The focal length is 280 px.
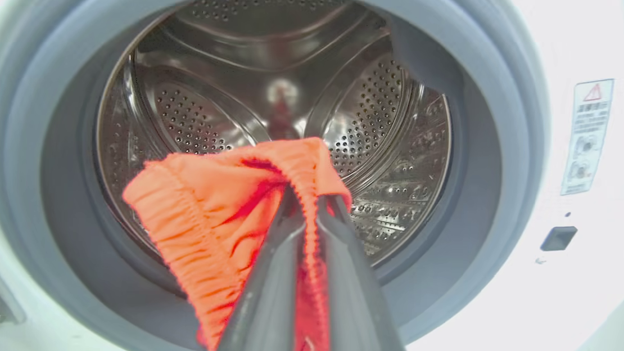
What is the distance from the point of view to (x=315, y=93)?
0.508 metres

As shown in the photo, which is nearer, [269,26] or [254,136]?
[269,26]

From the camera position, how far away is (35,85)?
0.401 ft

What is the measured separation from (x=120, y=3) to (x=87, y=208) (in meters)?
0.167

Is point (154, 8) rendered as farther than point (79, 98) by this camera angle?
No

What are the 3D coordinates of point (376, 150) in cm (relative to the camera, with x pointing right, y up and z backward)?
(13.6, 5.3, -58.6)

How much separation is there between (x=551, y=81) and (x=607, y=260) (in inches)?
6.24

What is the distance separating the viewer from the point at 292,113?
0.523 metres

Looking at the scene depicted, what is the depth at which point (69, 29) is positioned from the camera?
0.112m

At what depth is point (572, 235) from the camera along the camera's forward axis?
0.664ft

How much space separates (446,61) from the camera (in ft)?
0.551

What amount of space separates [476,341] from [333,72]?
432 mm

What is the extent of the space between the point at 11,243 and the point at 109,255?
7.1cm

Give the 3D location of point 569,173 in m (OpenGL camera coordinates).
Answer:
(0.168, 0.001, -0.173)

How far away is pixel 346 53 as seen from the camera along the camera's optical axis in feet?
1.567

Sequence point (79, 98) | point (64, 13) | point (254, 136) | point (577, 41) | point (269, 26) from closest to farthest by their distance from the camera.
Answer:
point (64, 13)
point (577, 41)
point (79, 98)
point (269, 26)
point (254, 136)

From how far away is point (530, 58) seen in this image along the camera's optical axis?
132mm

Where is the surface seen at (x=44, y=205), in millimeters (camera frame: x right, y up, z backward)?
(-155, -17, -159)

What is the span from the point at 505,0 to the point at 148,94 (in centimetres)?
55.1

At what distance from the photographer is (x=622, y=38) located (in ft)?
0.419

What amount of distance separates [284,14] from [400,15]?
1.248ft

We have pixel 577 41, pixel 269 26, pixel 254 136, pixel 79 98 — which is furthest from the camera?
pixel 254 136

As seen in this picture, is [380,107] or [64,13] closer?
[64,13]
